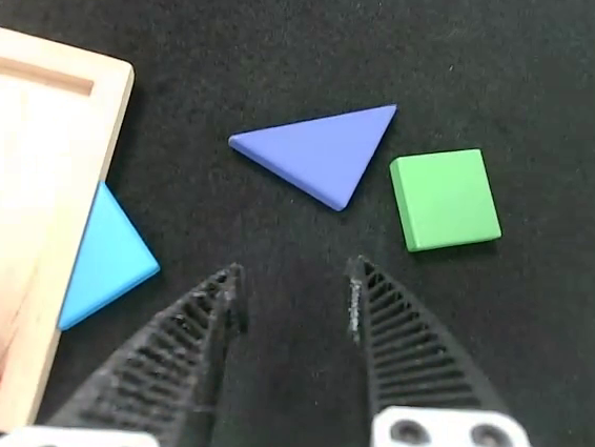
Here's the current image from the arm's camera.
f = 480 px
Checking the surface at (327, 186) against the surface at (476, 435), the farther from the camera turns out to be the surface at (327, 186).
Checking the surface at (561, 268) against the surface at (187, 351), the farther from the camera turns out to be the surface at (561, 268).
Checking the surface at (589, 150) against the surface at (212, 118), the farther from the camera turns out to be the surface at (589, 150).
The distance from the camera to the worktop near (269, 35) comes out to 188 mm.
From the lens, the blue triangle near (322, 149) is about 173 mm away.
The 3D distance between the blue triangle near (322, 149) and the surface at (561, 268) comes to 108 mm.
